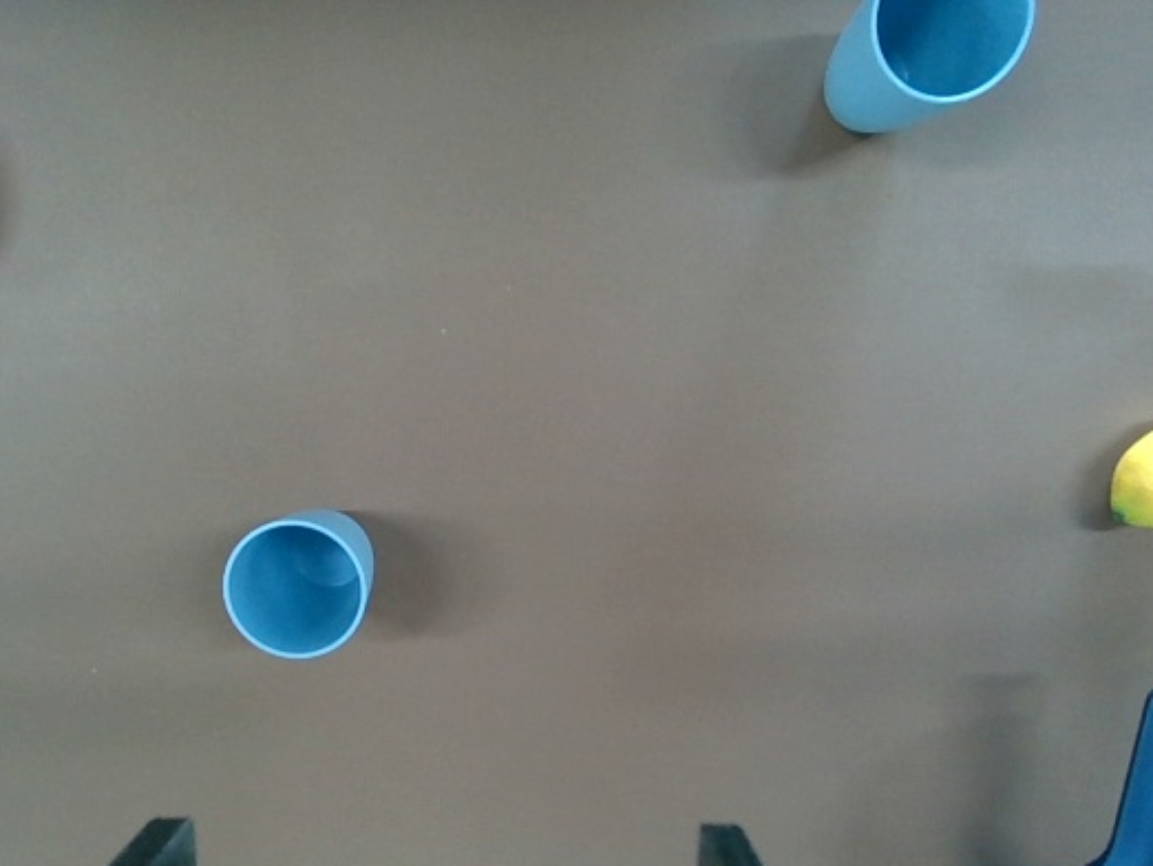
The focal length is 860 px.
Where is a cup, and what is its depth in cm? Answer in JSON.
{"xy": [911, 60], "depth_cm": 50.6}
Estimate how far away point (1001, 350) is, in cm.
54.0
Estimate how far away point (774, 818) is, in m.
0.60
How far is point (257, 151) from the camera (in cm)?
52.5
